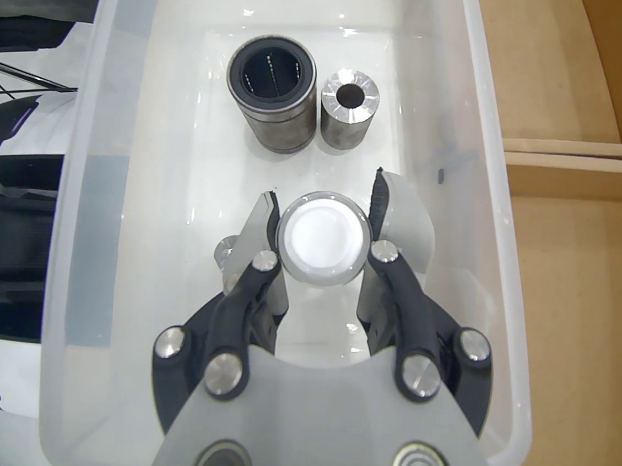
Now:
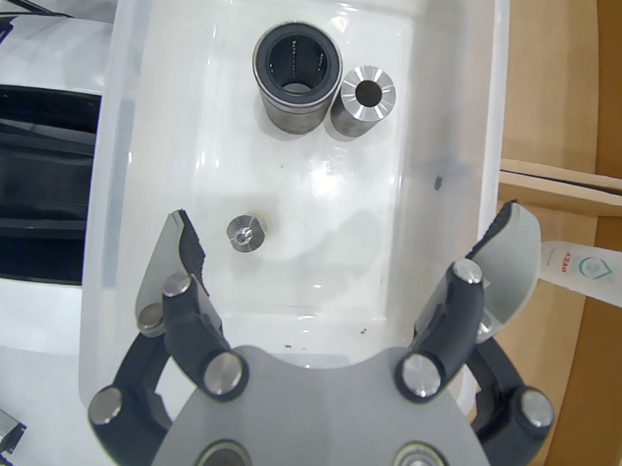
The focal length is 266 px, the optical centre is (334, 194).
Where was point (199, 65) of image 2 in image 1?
[190, 102]
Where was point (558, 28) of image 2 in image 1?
[543, 18]
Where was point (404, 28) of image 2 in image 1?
[387, 43]
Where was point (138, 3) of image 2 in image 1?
[112, 32]
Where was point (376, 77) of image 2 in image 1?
[356, 79]
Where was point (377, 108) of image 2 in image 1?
[362, 108]
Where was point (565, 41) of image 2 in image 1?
[554, 28]
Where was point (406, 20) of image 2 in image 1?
[387, 33]
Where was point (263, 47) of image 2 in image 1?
[236, 63]
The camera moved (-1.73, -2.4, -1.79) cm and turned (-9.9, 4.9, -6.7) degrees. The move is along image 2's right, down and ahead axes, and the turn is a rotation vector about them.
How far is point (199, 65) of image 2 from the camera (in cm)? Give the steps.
In image 1: (190, 102)
Lens distortion: small
With the camera's turn undone = (190, 102) rotated by (9.9, -4.9, 6.7) degrees = (161, 19)
Disparity in y = 19 - 65 = -46 px
Pixels from centre = 19 - 194 = -175 px
Depth = (focal length × move down - pixels from centre × move ahead) / disparity = (266 × (-2.4) - (-175) × (-1.79)) / (-46) = (-638.4 - 313.25) / (-46) = -951.65 / (-46) = 20.7 cm
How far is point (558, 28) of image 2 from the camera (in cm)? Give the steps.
In image 1: (543, 18)
Lens distortion: too large to triangulate
Depth by eye ≈ 24.9 cm
